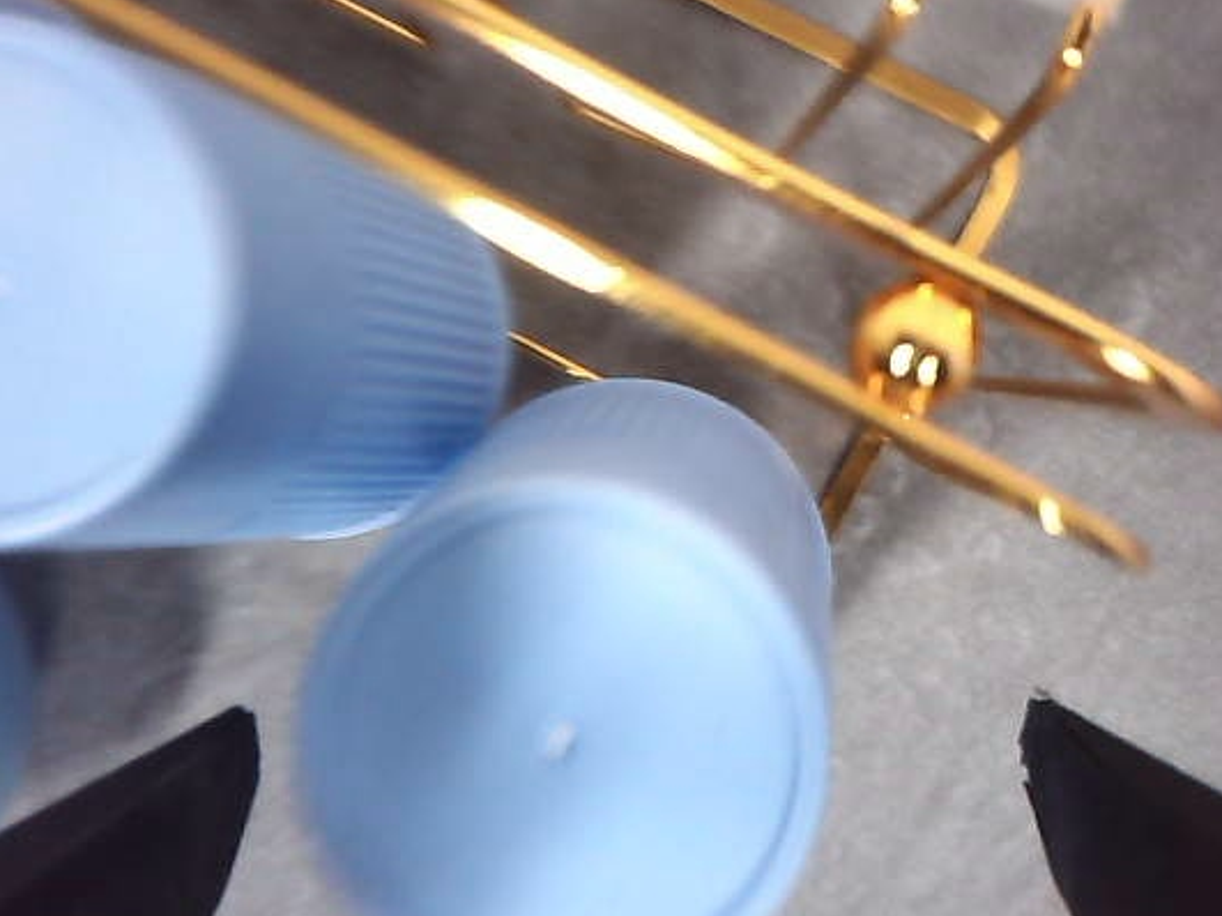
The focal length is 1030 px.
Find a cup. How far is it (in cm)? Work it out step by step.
Location: (567, 733)
Edges: (305, 697), (827, 705)
Size in the image = √((827 - 305)² + (705 - 697)²) = 522 px
Real size ≈ 5.4 cm
Distance from the camera = focal length × real size / size in the image = 1030 × 5.4 / 522 = 10.7 cm
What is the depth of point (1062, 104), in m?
0.226
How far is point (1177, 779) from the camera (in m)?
0.099
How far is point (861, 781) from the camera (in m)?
0.253
